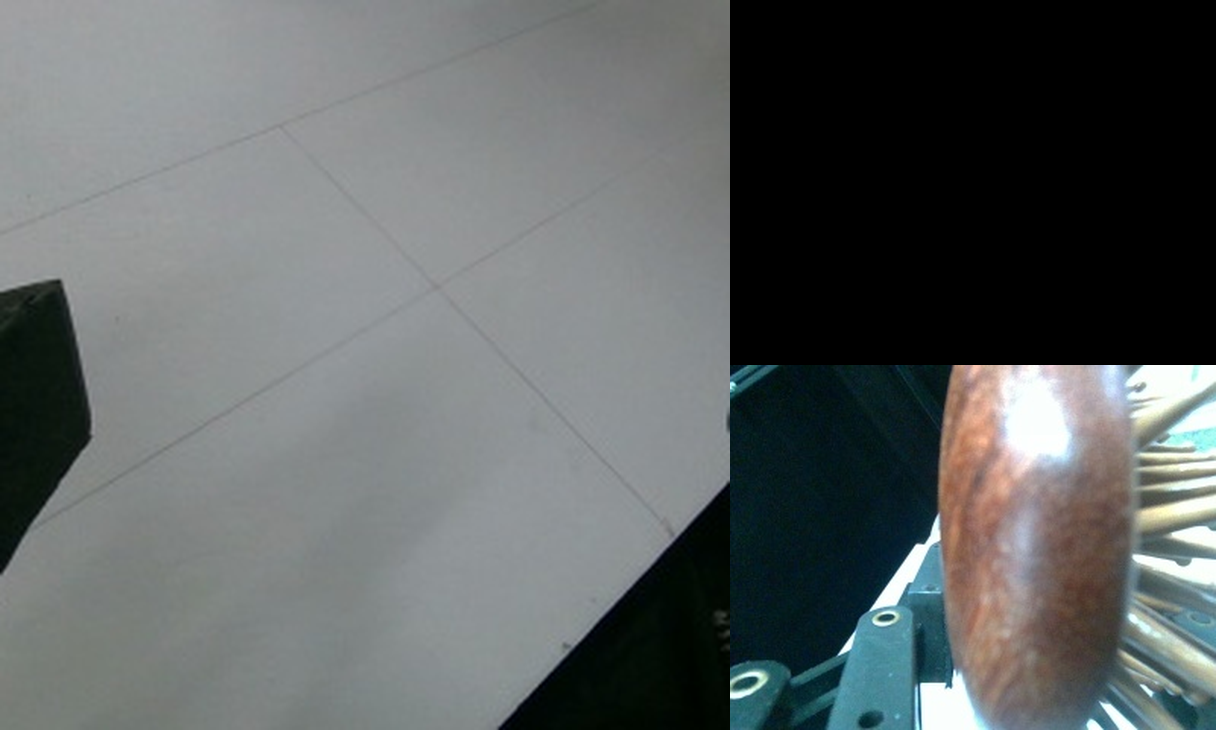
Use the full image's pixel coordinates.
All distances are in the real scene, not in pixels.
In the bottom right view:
Distance, the spot at x=914, y=526 to the spot at x=755, y=651?
Answer: Around 0.691 m.
Camera-to-spot at x=914, y=490 range?
Answer: Around 1.369 m.
I want to know how far the spot at x=914, y=526 is from the camera.
Answer: Around 1.408 m.
please estimate depth for the spot at x=806, y=417
Answer: Around 1.048 m.
Please tell me the depth of the spot at x=755, y=500 as seen from the camera.
Answer: Around 0.988 m.
Please tell me the depth of the spot at x=803, y=560 as seen from the camera.
Answer: Around 1.116 m.
Tell me the distance between the camera and the spot at x=755, y=651.
Answer: Around 1.056 m.
